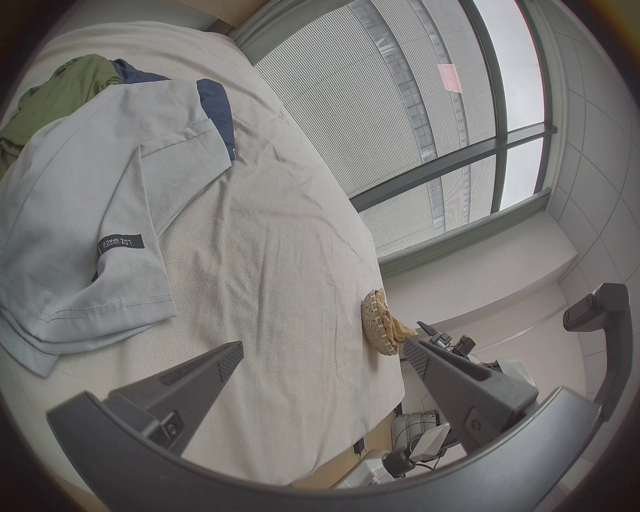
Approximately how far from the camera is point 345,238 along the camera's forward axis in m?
0.819

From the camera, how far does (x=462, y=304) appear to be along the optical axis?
1.586m

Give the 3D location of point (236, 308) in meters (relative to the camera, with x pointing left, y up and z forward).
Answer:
(0.119, -0.074, 0.227)

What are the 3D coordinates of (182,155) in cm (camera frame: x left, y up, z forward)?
(20.7, 15.3, 19.5)

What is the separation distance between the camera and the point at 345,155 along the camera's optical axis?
1206 mm

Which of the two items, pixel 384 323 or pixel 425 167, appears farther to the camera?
pixel 425 167

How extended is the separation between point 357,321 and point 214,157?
61.5 centimetres

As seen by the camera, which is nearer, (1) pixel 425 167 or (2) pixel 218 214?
(2) pixel 218 214

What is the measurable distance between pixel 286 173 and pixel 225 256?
1.241 ft

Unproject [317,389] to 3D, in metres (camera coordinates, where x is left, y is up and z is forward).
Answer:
(0.003, -0.269, 0.296)

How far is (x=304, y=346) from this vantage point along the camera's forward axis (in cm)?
31.9

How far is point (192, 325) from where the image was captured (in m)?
0.164

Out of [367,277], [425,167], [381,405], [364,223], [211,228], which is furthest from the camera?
[364,223]

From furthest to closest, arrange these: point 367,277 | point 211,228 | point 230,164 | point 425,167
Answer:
1. point 425,167
2. point 367,277
3. point 230,164
4. point 211,228

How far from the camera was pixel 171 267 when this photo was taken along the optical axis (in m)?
0.163

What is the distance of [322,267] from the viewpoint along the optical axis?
0.506 m

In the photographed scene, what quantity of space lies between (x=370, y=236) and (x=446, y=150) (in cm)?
107.4

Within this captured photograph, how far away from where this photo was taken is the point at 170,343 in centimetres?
13.3

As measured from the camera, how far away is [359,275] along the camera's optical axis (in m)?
0.800

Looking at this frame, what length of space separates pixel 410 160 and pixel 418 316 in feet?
5.481

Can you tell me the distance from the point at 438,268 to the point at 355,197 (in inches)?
54.70

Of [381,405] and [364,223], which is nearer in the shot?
[381,405]

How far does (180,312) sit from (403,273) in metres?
2.327
